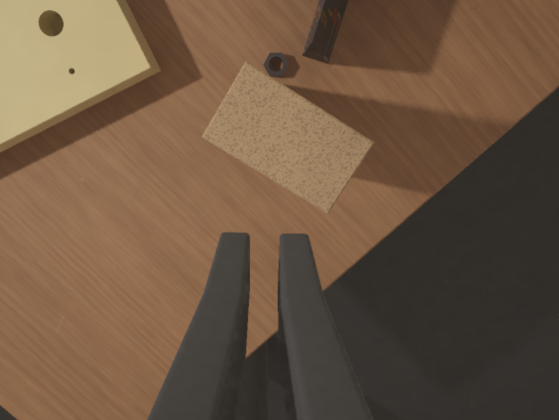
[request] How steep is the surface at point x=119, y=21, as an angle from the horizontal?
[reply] 0°
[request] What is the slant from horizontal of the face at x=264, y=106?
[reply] 0°
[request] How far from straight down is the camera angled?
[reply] 12°
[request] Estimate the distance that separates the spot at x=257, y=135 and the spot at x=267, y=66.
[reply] 6 inches
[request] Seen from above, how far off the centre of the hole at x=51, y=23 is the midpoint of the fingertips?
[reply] 7 inches
